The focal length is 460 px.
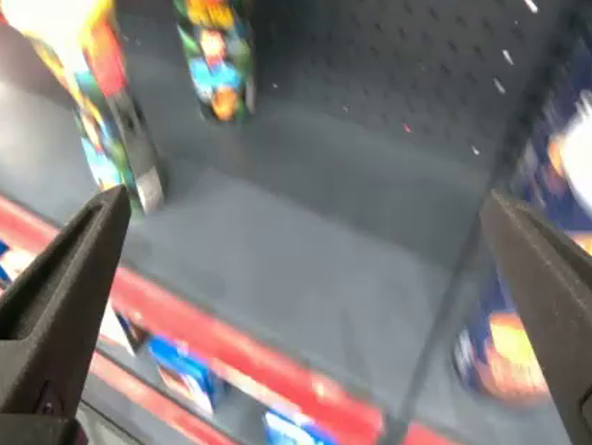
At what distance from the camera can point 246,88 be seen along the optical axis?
20.26 inches

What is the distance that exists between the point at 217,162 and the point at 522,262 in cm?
40.3

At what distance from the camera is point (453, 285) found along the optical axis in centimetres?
39.4

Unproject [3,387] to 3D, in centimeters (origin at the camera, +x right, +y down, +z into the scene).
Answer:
(-4.4, 2.5, 6.6)

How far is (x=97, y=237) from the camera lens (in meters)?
0.101

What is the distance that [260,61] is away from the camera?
0.552 meters

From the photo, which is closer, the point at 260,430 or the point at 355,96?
the point at 355,96

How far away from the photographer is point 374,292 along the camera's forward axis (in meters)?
0.388

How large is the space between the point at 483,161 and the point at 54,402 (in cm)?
47.6

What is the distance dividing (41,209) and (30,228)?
0.022 meters

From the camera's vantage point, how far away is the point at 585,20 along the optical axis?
373 millimetres

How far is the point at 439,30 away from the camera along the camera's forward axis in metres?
0.432

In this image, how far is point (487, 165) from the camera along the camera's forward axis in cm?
48.0

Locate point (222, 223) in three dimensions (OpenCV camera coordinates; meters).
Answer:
(-0.070, 0.001, 0.432)

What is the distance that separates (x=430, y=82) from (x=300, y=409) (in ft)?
1.093

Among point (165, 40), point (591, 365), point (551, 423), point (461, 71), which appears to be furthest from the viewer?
point (165, 40)

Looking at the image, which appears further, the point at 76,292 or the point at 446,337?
the point at 446,337

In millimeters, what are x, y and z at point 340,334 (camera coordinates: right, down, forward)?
(35, 88, 365)

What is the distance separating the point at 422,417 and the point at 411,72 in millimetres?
323

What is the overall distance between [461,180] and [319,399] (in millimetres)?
257

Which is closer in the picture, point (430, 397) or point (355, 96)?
point (430, 397)

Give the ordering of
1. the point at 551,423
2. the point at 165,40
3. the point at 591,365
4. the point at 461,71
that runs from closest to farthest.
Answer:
the point at 591,365 < the point at 551,423 < the point at 461,71 < the point at 165,40

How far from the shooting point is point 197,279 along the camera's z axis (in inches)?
15.53
